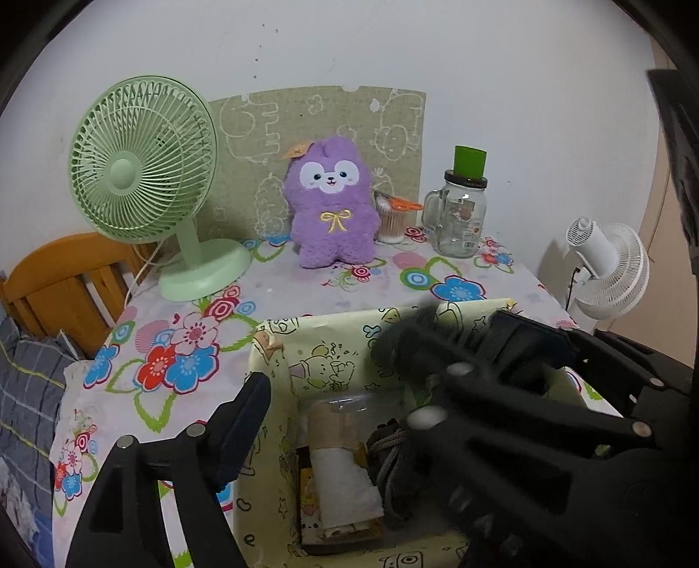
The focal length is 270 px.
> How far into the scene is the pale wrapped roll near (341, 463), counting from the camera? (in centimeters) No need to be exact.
14
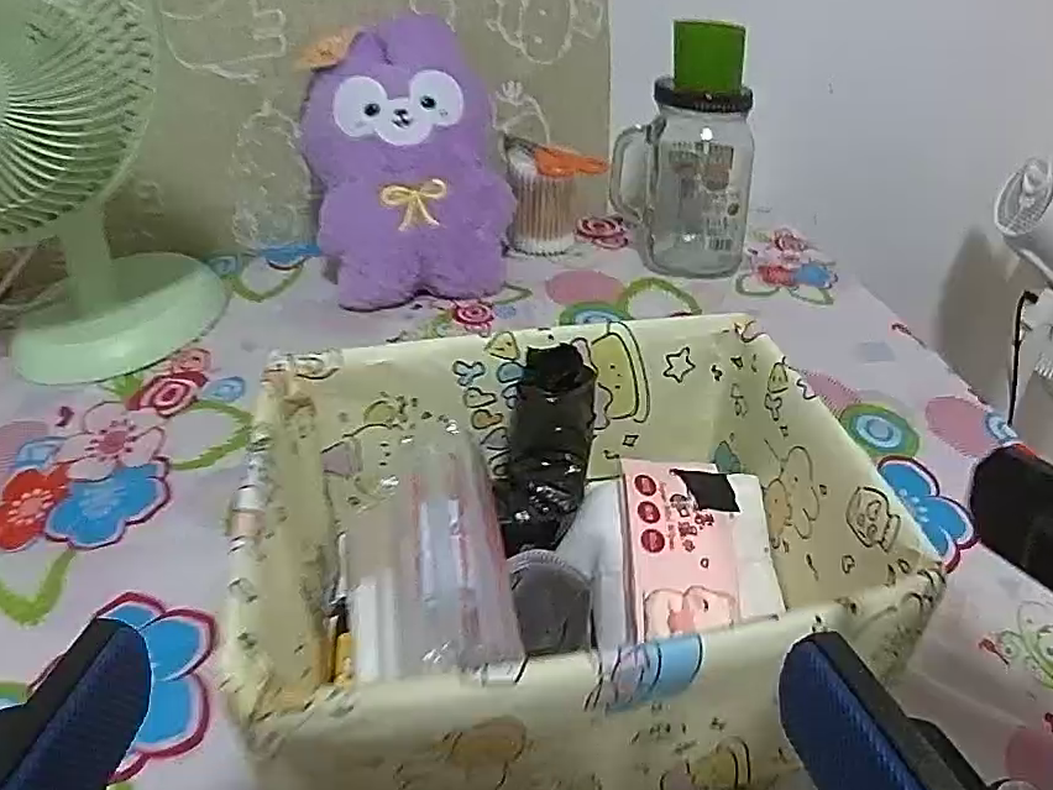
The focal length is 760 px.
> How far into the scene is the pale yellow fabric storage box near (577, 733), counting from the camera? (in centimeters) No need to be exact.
18
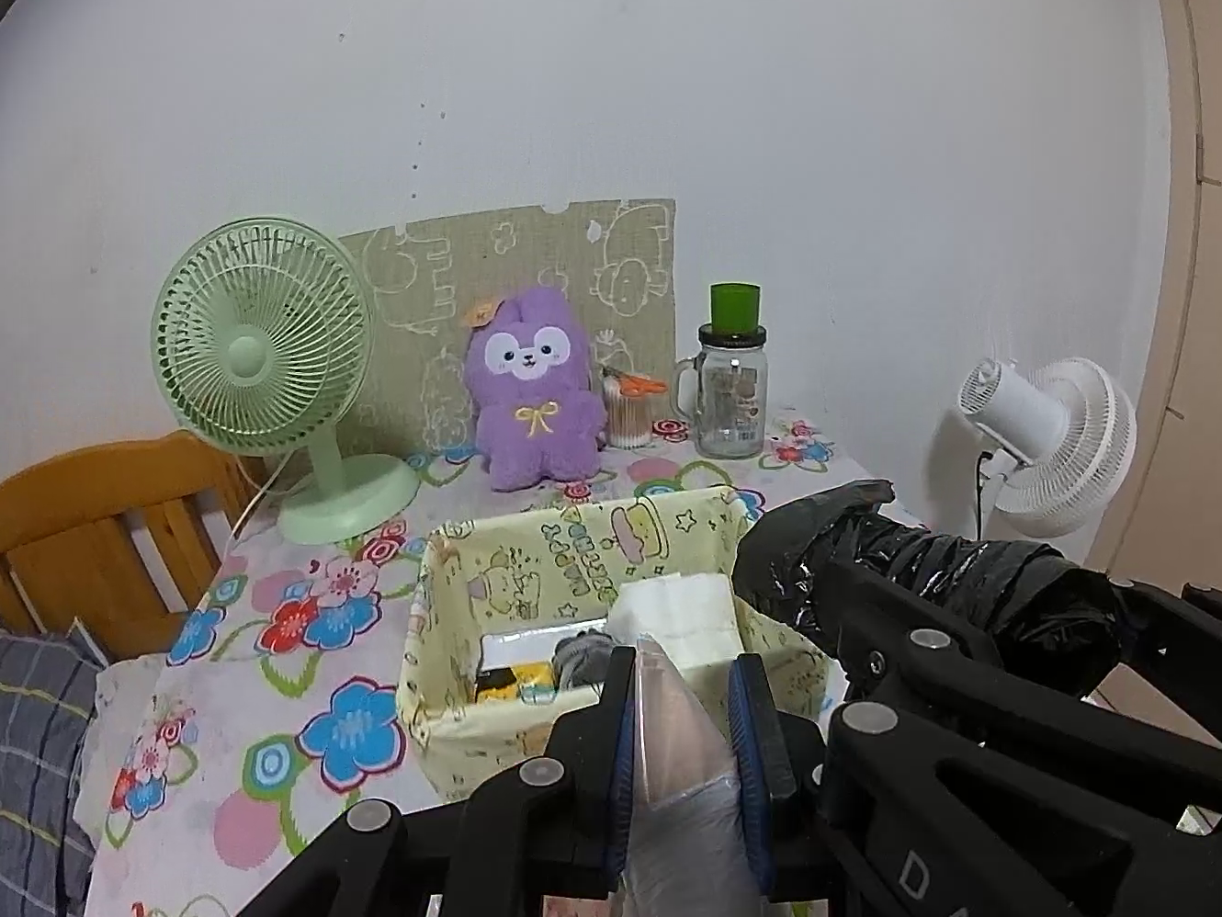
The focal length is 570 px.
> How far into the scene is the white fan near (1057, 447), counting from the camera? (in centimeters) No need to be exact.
67
